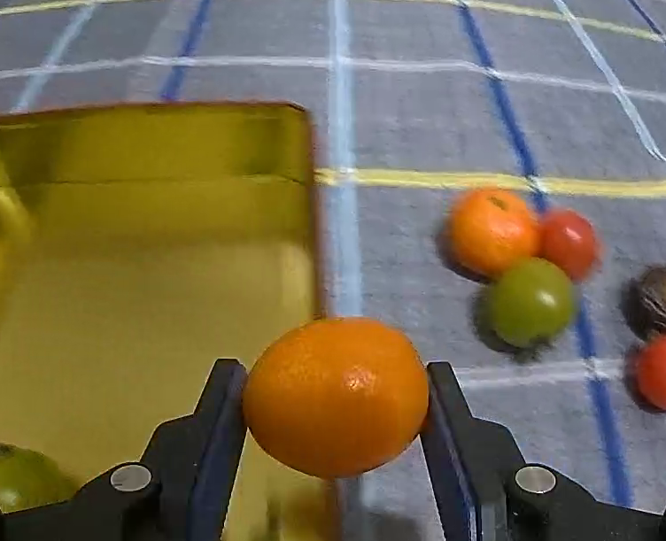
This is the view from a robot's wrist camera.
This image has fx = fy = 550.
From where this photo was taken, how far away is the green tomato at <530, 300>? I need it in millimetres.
198
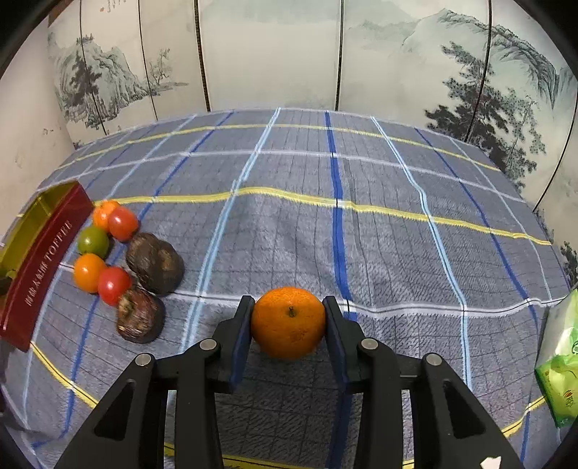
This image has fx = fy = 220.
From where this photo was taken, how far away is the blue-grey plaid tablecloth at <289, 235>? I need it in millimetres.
183
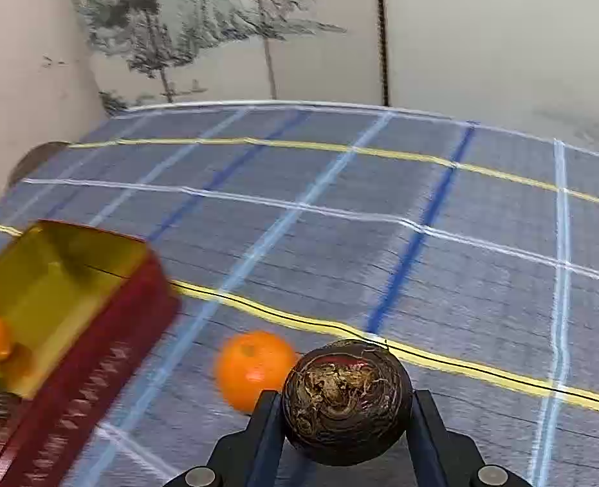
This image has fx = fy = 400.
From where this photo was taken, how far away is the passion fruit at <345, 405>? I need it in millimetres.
98
